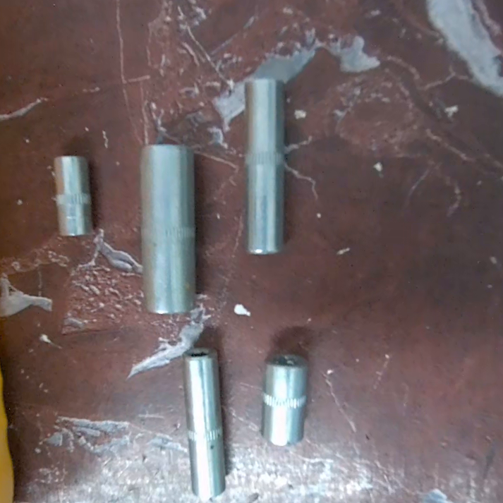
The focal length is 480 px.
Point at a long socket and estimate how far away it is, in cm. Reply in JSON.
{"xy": [168, 163], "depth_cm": 14.3}
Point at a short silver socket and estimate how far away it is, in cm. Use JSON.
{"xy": [286, 369], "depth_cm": 14.8}
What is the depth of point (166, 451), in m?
0.17
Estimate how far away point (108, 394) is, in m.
0.18
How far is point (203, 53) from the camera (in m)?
0.15
